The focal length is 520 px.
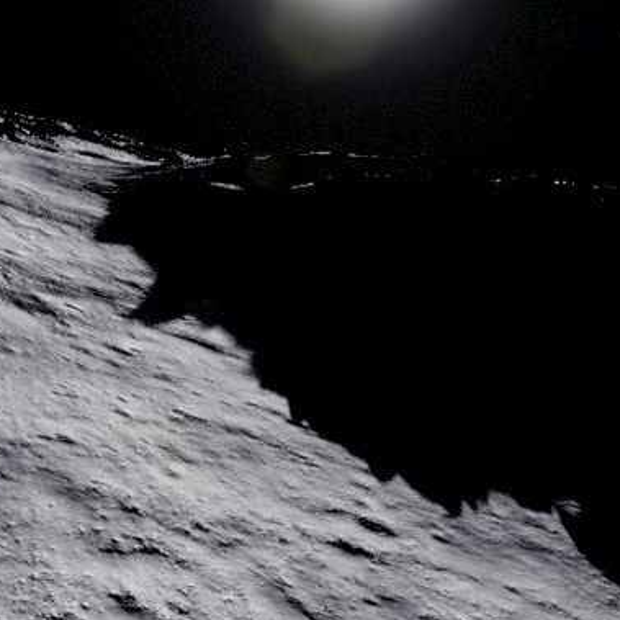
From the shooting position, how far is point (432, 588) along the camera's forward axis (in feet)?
32.8

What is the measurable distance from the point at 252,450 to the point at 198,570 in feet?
13.5

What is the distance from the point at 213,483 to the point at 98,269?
17.0m

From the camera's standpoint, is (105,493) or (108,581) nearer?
(108,581)

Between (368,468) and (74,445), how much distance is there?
22.3 feet

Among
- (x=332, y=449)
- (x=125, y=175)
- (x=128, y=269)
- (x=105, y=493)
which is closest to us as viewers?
(x=105, y=493)

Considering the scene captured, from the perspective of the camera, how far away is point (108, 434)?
11.3 metres

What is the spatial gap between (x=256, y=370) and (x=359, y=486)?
20.1 ft

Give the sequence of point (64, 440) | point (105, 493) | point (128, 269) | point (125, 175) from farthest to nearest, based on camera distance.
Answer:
point (125, 175), point (128, 269), point (64, 440), point (105, 493)

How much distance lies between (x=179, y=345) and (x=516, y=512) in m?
10.6

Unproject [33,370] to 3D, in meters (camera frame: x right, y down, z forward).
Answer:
(-7.09, 1.53, 12.85)

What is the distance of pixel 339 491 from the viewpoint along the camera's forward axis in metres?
12.1

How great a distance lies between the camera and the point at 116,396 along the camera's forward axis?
42.9ft

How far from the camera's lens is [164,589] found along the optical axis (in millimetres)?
8032

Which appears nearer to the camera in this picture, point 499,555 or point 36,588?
point 36,588

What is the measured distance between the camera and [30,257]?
22.5 meters

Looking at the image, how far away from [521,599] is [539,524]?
2.94m

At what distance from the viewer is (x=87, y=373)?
13743 millimetres

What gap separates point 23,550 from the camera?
7.74 meters

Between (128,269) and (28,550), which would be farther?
(128,269)

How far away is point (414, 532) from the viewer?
37.5 ft

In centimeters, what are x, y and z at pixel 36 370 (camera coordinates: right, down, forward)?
(-704, 153, 1291)

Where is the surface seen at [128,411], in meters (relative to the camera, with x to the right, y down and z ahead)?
(-4.42, 2.38, 12.55)
